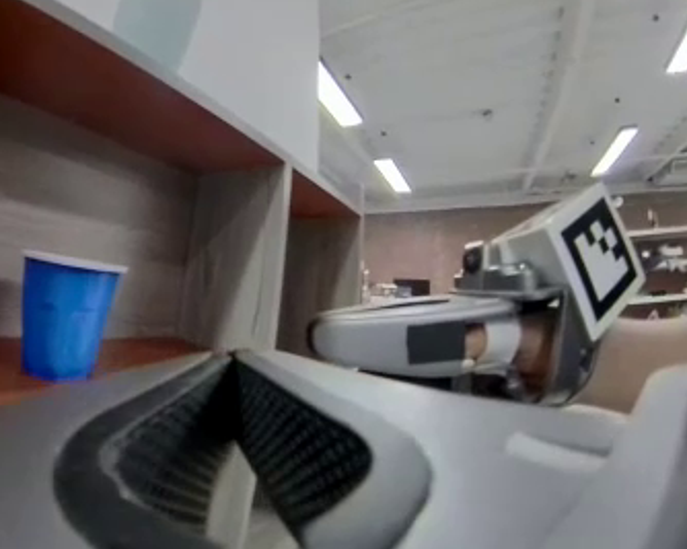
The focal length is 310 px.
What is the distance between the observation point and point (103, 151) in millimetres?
217

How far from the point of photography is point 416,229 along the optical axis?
4965 millimetres

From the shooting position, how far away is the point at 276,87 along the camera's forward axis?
0.508 meters

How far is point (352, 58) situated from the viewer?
2.143 m

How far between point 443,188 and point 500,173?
33.58 inches

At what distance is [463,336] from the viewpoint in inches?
6.45

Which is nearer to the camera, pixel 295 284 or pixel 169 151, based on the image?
pixel 169 151

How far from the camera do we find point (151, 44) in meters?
0.161

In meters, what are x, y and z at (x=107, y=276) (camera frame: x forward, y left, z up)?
(0.153, 0.140, -0.007)

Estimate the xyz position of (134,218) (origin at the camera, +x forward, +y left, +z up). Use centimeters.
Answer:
(26.3, 20.9, 5.1)

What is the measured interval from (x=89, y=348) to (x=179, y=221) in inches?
8.24

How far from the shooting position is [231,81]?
387 mm

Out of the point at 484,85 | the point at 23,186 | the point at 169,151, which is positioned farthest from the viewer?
the point at 484,85

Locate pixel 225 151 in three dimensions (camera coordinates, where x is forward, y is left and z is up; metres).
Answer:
(0.268, 0.109, 0.119)

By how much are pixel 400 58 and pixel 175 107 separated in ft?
8.436

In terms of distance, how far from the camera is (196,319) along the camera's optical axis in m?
0.324

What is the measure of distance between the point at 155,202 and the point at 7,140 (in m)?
0.167

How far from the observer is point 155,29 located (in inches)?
6.31

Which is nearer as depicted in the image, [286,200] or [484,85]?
[286,200]

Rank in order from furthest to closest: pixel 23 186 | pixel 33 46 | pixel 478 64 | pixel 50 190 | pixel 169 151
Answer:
pixel 478 64
pixel 169 151
pixel 50 190
pixel 23 186
pixel 33 46

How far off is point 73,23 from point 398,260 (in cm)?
499.9

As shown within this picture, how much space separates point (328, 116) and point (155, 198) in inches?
113.65
